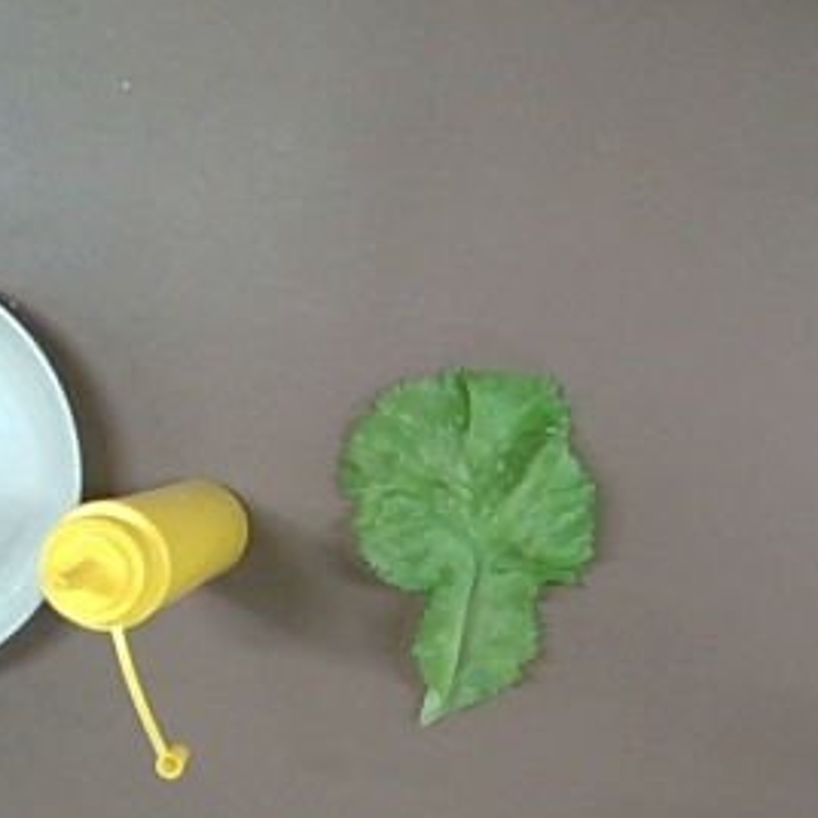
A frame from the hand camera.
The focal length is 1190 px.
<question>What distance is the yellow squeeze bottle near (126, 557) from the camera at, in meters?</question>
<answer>around 0.422m</answer>
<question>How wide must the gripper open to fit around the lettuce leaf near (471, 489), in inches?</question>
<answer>around 4.3in</answer>
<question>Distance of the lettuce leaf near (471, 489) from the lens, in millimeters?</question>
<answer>around 555mm</answer>
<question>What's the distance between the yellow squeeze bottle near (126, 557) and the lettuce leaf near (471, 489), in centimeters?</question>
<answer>around 17.9cm</answer>
